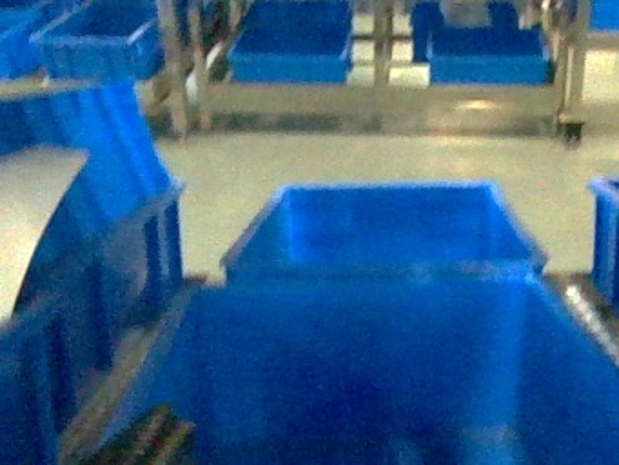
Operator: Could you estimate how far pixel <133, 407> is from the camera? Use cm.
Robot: 45.9cm
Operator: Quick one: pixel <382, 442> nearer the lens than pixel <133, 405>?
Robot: no
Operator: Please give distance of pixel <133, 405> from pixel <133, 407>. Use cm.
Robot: 0.2cm
